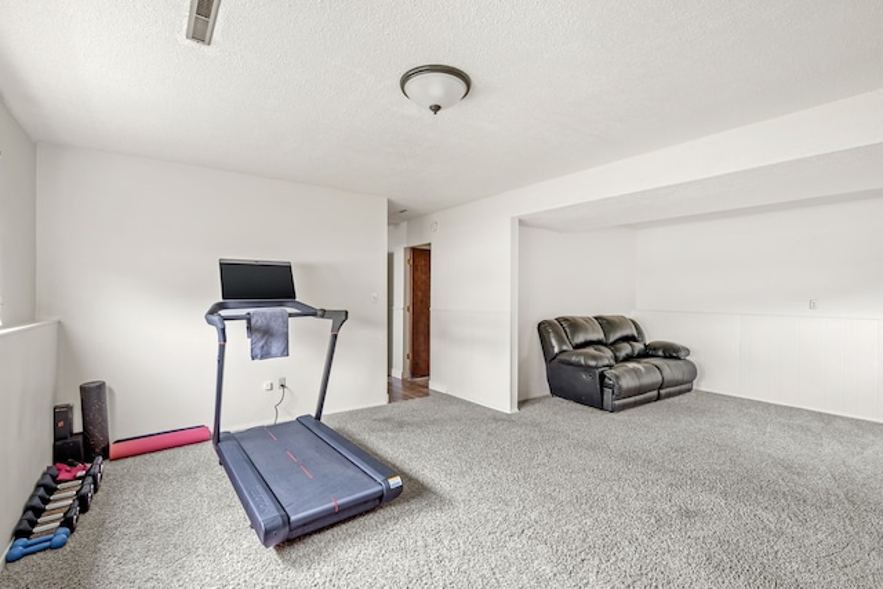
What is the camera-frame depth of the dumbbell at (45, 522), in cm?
217.2
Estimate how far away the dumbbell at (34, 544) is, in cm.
202.3
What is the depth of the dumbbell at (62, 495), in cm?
236.1
